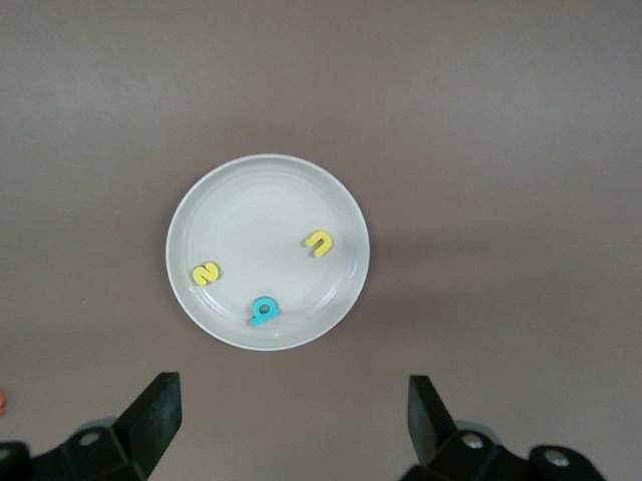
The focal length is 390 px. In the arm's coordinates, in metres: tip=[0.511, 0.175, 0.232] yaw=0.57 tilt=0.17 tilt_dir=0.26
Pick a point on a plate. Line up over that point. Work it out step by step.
Plate: at (268, 250)
Spot straight below the gripper: (273, 262)
Offset right in the picture ~ -0.004 m
Offset up in the picture ~ 0.014 m
Picture right, in the arm's axes = (cos(yaw), sin(yaw)) = (cos(0.57), sin(0.57)) = (0.842, 0.540)
Picture up, in the arm's axes = (-sin(yaw), cos(yaw)) = (-0.540, 0.842)
Move = offset right * picture right + offset up * picture up = -0.004 * (0.842, 0.540) + 0.014 * (-0.540, 0.842) = (-0.011, 0.010) m
Target = tip + move = (0.511, 0.175) + (-0.011, 0.010) = (0.500, 0.185) m
Length of the move = sqrt((-0.011)**2 + 0.010**2) = 0.015 m
Lined up already (within 0.02 m)? 0.015 < 0.02, so yes
